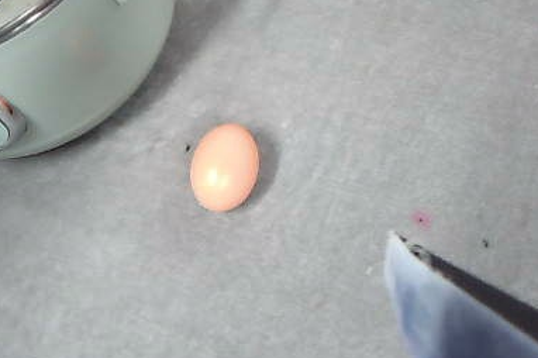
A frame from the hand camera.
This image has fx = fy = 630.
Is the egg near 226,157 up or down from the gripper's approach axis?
down

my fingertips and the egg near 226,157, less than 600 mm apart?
yep

